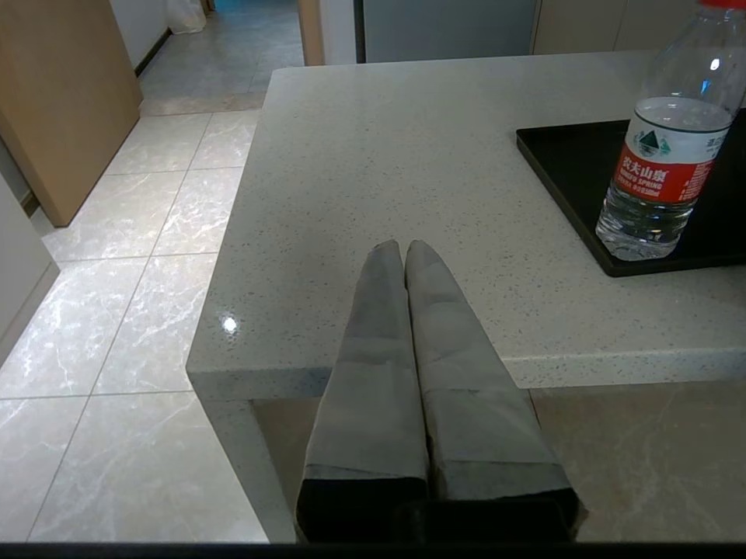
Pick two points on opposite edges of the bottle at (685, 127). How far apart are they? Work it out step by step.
True size ≈ 6.6 cm
Endpoints: (634, 109), (722, 141)
Size in the image = √((722 − 634)² + (141 − 109)²) = 94 px
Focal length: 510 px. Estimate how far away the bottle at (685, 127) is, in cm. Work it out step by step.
Depth = focal length × true size / size in the image = 510 × 6.6 / 94 = 35.8 cm
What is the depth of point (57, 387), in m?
1.455
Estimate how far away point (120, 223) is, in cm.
208.0
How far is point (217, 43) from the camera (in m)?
3.745
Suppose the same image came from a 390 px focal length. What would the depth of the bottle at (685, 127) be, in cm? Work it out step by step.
Depth = focal length × true size / size in the image = 390 × 6.6 / 94 = 27.4 cm
